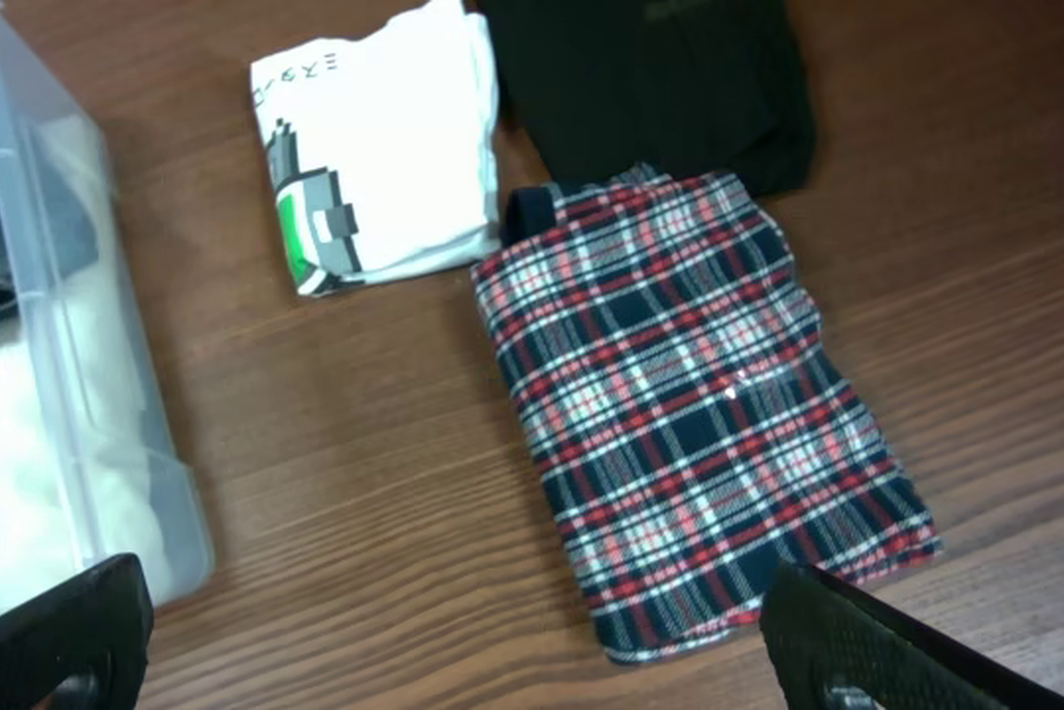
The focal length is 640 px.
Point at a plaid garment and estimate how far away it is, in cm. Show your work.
Location: (720, 470)
Edges: (531, 450), (818, 339)
Size in pixels = √((818 − 531)² + (450 − 339)²) = 308 px
Actual size ≈ 16.5 cm
Depth = focal length × actual size ÷ size in pixels = 640 × 16.5 ÷ 308 = 34.3 cm
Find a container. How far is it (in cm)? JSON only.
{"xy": [36, 484], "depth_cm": 35.8}
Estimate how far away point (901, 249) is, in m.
0.384
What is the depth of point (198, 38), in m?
0.483
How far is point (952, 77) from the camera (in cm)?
41.0
